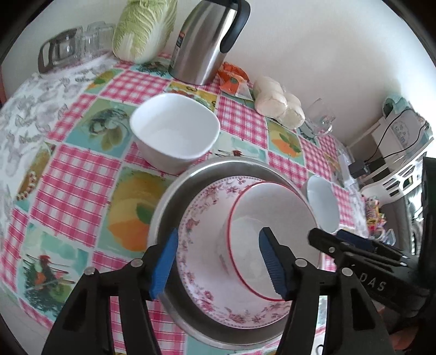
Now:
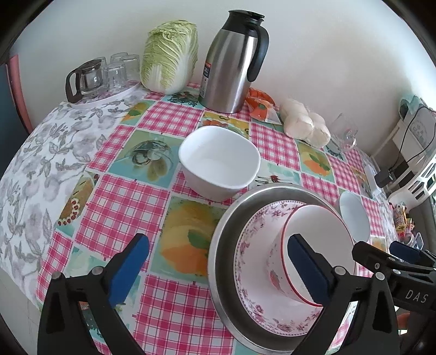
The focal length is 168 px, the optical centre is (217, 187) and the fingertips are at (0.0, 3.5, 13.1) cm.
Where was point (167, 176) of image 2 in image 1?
[121, 145]
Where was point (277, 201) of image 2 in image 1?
[234, 176]
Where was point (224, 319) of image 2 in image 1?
[167, 303]
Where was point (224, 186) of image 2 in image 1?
[176, 156]
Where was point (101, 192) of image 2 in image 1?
[55, 163]
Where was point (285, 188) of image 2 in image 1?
[244, 163]
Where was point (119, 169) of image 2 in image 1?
[75, 139]
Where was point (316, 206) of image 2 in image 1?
[277, 185]
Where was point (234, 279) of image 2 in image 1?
[177, 260]
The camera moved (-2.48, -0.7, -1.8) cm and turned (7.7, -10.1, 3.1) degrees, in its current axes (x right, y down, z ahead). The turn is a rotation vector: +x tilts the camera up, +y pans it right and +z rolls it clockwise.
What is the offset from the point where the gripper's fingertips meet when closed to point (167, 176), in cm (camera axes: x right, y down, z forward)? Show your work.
Same point in image 1: (121, 145)
Lens distortion: too large to triangulate
Depth ≈ 26.0 cm
Right of the camera ≈ -8.0 cm
Down from the camera ≈ -1.9 cm
From the fingertips = (right, down, depth) − fingertips = (-8.0, -1.9, 26.0) − (0.0, 3.5, 13.1) = (-8.0, -5.4, 12.9) cm
Would the fingertips close on that exact spot? no
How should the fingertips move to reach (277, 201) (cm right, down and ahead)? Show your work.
Same point in image 1: (234, 176)
Lens distortion: too large to triangulate
Depth ≈ 21.1 cm
Right of the camera ≈ 8.0 cm
Down from the camera ≈ 1.8 cm
From the fingertips = (right, down, depth) − fingertips = (8.0, 1.8, 21.1) − (0.0, 3.5, 13.1) = (8.0, -1.7, 8.0) cm
Would the fingertips close on that exact spot? no
